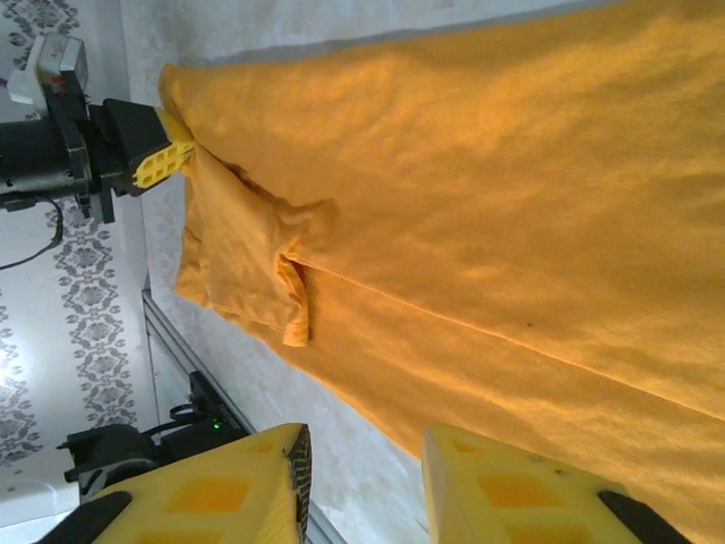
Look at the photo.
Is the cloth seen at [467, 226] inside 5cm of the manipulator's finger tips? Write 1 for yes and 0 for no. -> 0
